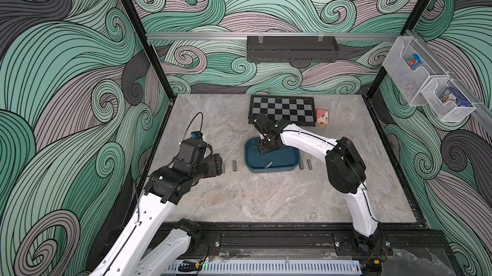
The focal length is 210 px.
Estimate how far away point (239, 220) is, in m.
0.806
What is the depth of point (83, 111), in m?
0.660
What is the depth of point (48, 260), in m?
0.551
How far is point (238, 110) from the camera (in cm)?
117.4
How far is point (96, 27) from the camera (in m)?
0.716
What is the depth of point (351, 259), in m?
0.720
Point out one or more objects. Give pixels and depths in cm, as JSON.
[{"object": "small red card box", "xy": [322, 115], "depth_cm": 111.9}, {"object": "blue box in bin", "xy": [456, 96], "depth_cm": 65.6}, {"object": "blue red item in bin", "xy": [415, 60], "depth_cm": 84.3}, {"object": "white slotted cable duct", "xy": [320, 266], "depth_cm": 71.2}, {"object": "black base rail frame", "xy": [406, 239], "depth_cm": 77.0}]
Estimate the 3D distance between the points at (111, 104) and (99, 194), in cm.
32.0
